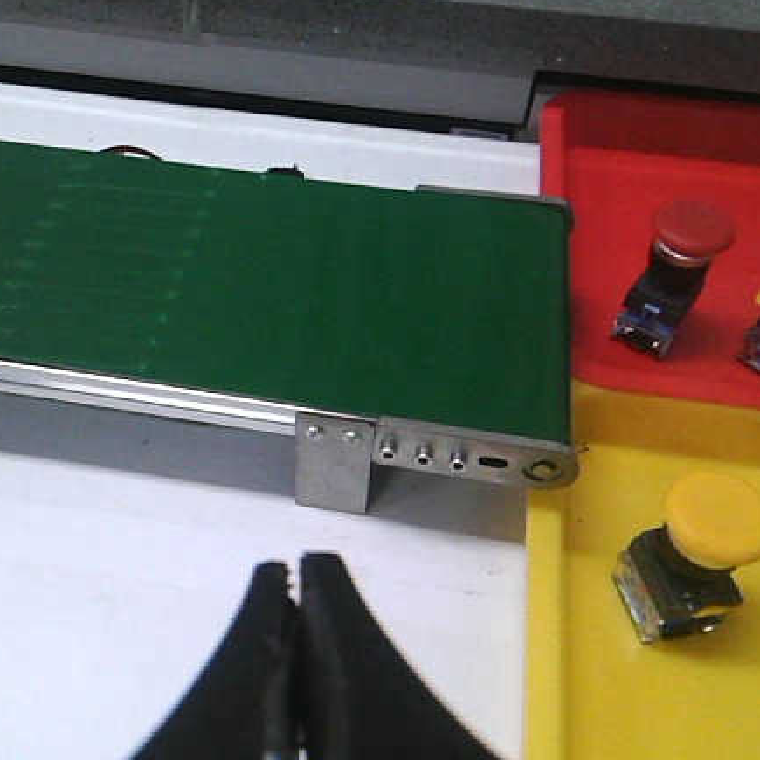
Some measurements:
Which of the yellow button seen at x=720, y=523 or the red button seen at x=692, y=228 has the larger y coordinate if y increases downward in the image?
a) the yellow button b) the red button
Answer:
a
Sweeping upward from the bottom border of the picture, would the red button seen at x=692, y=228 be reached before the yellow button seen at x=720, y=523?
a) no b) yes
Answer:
a
